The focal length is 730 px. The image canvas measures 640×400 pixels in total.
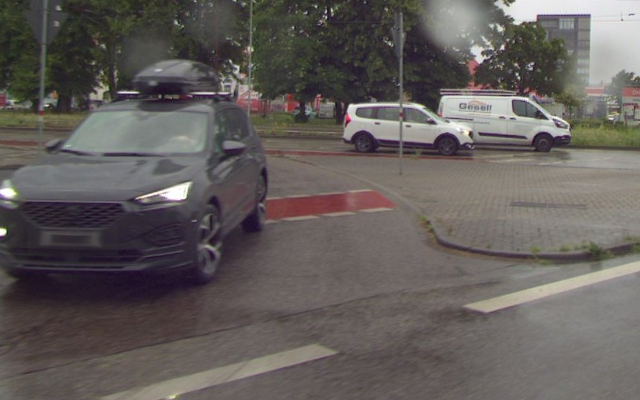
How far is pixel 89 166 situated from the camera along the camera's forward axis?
6487 millimetres

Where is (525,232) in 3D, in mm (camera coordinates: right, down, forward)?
(2508, 371, 8938)

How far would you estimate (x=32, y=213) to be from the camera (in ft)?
19.8

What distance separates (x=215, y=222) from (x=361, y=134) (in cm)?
1781

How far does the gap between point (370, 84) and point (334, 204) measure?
3753 centimetres

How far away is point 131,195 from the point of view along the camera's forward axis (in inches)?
237

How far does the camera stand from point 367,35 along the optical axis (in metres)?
48.2

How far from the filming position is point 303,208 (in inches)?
443

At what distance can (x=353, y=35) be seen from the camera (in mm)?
50516

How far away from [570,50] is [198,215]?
57.0 metres

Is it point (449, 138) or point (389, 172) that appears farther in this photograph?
point (449, 138)

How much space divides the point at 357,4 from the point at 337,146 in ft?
84.8

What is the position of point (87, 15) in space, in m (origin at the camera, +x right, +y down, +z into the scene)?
(-17.89, -13.66, 55.97)

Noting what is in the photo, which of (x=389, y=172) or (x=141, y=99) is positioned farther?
(x=389, y=172)

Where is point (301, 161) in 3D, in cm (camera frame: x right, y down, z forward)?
(-48, -102, 2007)

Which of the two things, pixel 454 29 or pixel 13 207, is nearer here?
pixel 13 207

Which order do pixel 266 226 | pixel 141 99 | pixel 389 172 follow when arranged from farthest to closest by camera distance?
pixel 389 172 → pixel 266 226 → pixel 141 99

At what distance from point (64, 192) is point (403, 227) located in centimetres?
463

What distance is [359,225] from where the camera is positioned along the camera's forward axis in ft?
31.9

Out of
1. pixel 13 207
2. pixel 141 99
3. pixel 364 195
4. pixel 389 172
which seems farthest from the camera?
pixel 389 172

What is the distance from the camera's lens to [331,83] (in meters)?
48.2

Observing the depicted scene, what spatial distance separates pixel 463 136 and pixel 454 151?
57 centimetres

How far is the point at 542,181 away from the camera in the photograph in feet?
50.9
